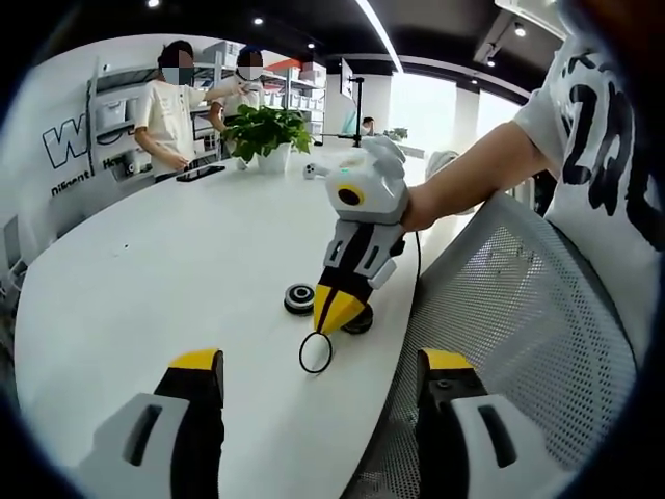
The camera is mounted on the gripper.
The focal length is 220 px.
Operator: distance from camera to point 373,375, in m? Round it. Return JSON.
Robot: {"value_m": 0.20}
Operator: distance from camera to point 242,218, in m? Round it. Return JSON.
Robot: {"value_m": 0.48}
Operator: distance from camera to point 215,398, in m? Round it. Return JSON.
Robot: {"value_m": 0.07}
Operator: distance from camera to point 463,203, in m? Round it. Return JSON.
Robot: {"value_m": 0.25}
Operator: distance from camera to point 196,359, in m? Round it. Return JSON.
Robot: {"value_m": 0.08}
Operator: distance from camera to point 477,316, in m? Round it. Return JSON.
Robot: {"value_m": 0.19}
